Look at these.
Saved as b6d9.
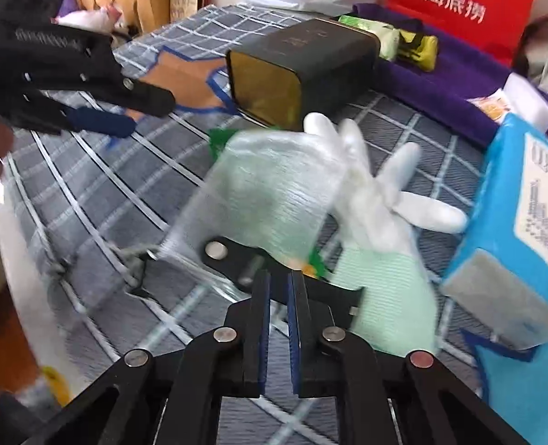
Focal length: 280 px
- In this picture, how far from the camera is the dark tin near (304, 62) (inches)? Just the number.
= 6.8
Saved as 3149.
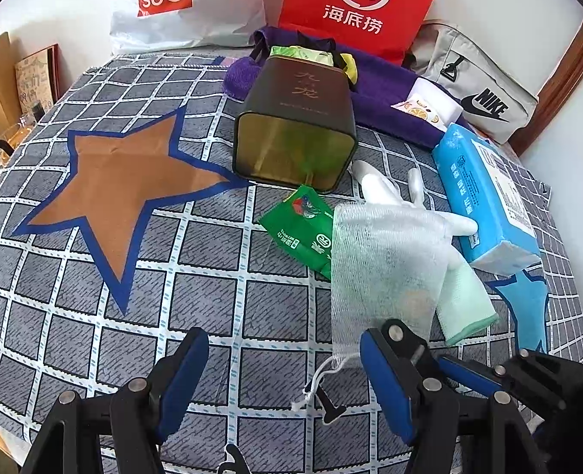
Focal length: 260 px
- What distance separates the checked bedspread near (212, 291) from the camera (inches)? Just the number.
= 5.7
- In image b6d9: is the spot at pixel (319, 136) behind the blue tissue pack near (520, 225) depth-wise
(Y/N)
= Y
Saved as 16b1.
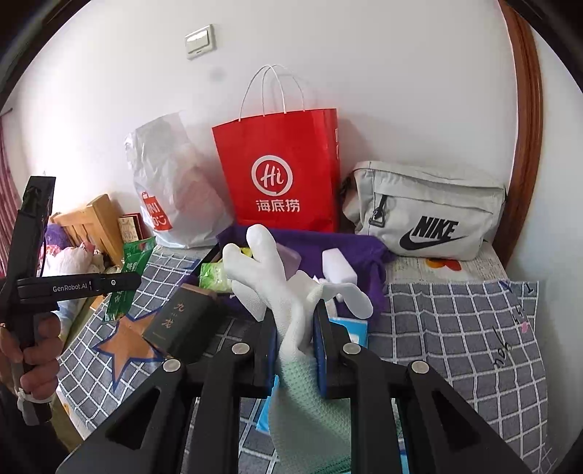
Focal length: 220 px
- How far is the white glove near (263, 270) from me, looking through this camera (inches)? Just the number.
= 4.9
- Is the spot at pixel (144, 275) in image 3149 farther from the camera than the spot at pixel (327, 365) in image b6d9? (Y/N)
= Y
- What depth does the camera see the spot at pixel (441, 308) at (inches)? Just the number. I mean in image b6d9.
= 5.6
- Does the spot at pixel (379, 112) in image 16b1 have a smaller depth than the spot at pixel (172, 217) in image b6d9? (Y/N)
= N
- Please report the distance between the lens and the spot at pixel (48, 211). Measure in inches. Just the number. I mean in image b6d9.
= 7.2
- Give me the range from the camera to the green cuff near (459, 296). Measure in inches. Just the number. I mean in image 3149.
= 6.8
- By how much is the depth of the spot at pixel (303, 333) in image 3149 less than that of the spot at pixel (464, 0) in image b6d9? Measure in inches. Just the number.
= 3.7
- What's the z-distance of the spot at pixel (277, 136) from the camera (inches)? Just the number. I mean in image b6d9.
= 6.5
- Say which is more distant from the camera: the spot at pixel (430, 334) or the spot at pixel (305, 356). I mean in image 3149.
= spot at pixel (430, 334)
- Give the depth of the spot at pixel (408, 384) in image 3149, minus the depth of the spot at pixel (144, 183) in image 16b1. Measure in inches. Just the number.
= -12.6
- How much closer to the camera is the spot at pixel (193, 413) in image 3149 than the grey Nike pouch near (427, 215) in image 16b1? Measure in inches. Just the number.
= 9.8
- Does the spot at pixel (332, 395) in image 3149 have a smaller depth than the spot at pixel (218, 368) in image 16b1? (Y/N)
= N
